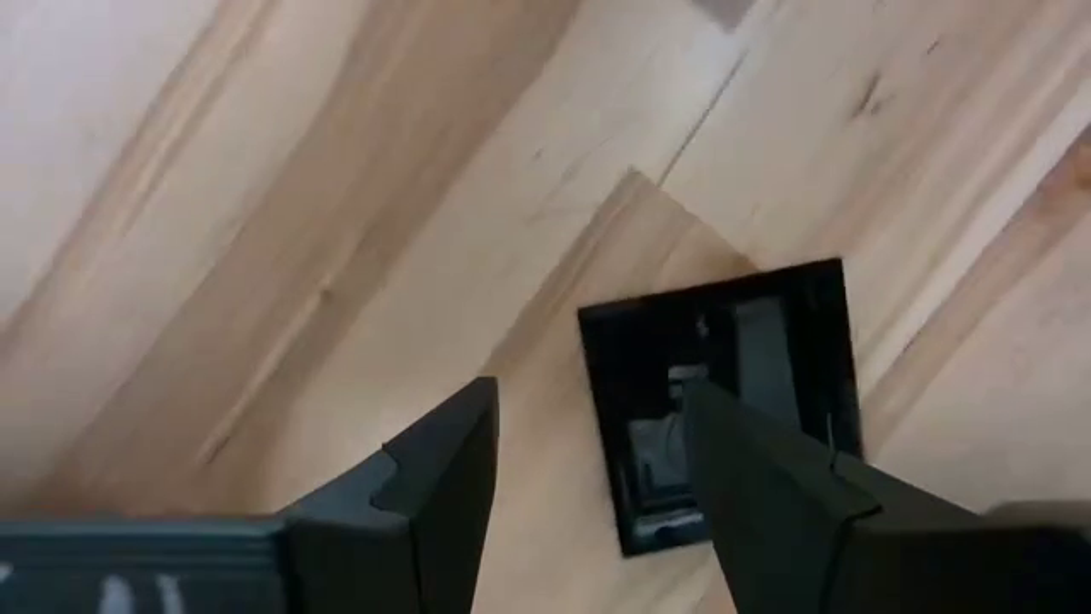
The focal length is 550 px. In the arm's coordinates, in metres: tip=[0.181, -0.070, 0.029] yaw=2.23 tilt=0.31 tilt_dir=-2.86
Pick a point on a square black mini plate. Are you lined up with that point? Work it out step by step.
Square black mini plate: at (747, 333)
Where the gripper would land: (572, 376)
Offset right in the image ≈ 0.046 m
Offset up in the image ≈ 0.011 m
Image right, in the arm's axes = (cos(yaw), sin(yaw)) = (cos(2.23), sin(2.23)) = (-0.612, 0.790)
Image up, in the arm's axes = (-sin(yaw), cos(yaw)) = (-0.790, -0.612)
Move = offset right * image right + offset up * image up = 0.046 * (-0.612, 0.790) + 0.011 * (-0.790, -0.612) = (-0.037, 0.030) m
New position = tip + move = (0.181, -0.070) + (-0.037, 0.030) = (0.144, -0.040) m
Distance to move = sqrt((-0.037)^2 + 0.030^2) = 0.048 m
Lined up (within 0.02 m)? 0.048 >= 0.02, so no
